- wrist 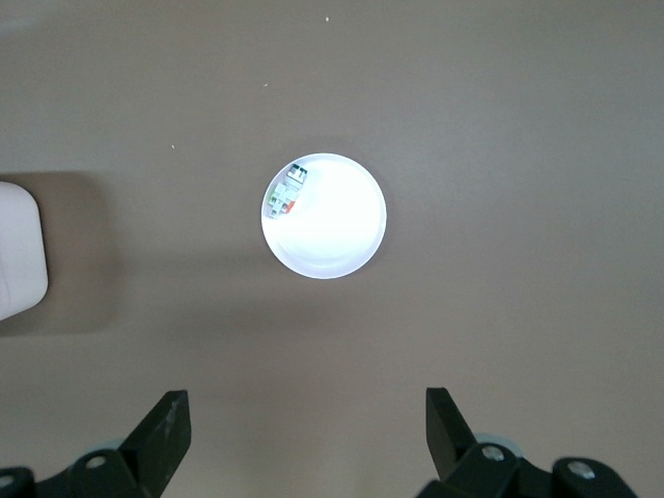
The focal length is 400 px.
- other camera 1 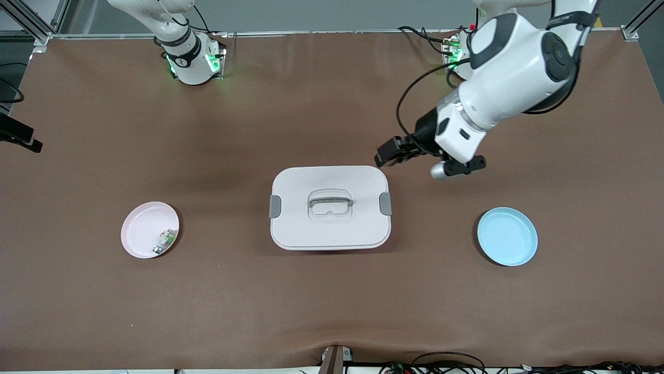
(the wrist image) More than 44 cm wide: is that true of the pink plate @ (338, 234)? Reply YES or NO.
NO
